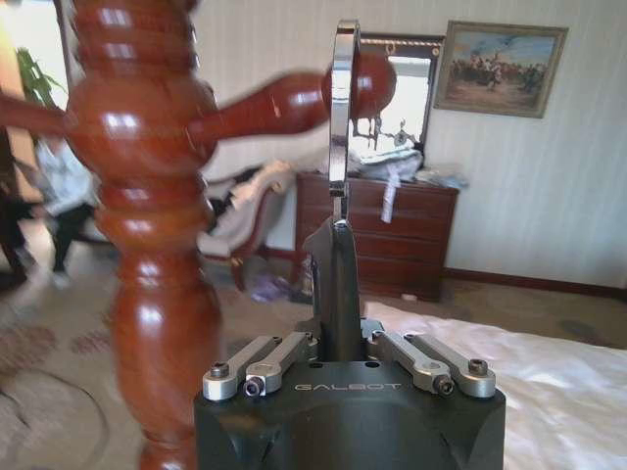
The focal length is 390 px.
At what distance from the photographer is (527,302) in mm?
3112

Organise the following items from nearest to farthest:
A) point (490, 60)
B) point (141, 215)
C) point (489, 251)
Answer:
point (141, 215)
point (490, 60)
point (489, 251)

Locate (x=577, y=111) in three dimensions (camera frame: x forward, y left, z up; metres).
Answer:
(2.883, -1.971, 0.966)

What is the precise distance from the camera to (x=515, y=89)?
2.889 metres

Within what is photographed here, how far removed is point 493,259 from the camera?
334.3cm

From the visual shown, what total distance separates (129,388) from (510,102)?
10.876ft

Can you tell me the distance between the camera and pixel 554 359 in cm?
129.2

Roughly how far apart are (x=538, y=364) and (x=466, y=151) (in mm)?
2199

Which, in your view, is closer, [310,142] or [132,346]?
[132,346]

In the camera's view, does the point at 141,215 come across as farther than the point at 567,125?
No

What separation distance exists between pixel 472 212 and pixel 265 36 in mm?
2218

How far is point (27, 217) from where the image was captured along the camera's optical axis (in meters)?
2.874

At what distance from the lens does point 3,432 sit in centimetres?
160.5

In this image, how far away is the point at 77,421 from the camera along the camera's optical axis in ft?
5.512

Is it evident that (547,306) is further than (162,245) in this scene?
Yes

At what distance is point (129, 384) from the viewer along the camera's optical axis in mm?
268

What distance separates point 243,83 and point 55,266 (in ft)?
6.758

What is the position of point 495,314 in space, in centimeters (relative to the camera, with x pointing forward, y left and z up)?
(288.8, -134.9, -56.8)

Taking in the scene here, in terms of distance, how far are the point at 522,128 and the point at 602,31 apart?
780 mm

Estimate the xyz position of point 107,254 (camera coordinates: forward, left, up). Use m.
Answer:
(3.356, 1.824, -0.129)

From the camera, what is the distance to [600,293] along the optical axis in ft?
10.716

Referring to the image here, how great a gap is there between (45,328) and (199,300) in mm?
2596

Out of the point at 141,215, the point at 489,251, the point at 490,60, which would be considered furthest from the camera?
the point at 489,251
